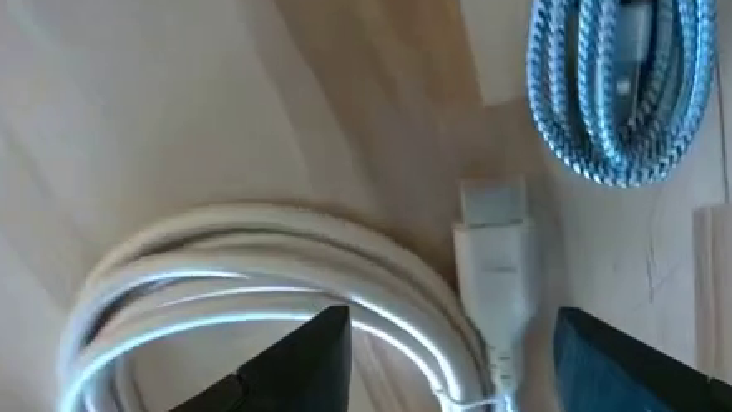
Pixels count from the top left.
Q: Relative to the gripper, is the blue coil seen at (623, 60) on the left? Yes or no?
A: No
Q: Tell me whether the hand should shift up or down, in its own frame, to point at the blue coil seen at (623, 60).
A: Up
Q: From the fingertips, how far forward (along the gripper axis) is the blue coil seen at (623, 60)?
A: 1.7 centimeters
